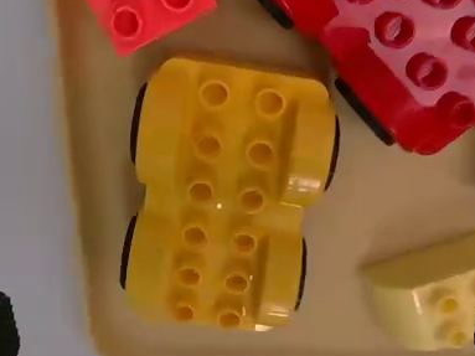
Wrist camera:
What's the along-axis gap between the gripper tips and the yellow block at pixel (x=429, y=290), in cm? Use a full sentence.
The gripper's remaining advance to be level with the yellow block at pixel (x=429, y=290) is 6.2 centimeters.
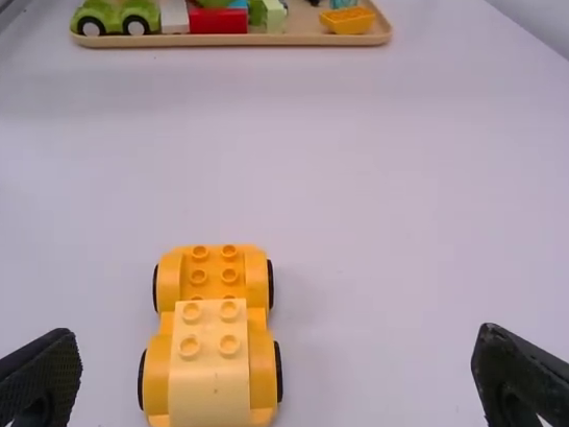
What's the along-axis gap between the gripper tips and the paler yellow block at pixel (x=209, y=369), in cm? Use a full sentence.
The gripper's remaining advance to be level with the paler yellow block at pixel (x=209, y=369) is 4.7 centimeters.
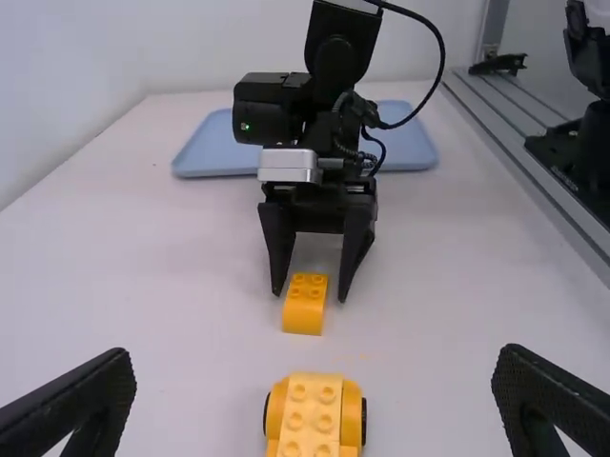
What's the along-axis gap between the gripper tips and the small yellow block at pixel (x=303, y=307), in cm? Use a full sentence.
The gripper's remaining advance to be level with the small yellow block at pixel (x=303, y=307) is 16.8 centimeters.
